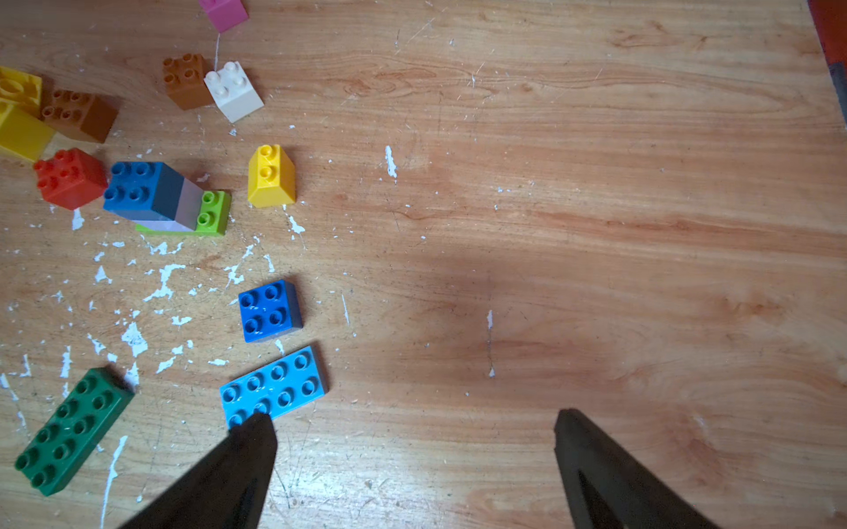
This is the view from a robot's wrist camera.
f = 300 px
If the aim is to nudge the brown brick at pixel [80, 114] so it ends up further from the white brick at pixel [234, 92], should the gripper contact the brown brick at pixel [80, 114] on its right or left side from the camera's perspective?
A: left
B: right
B
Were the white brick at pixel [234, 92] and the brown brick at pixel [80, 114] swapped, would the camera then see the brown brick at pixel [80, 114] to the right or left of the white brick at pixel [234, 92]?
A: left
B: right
B
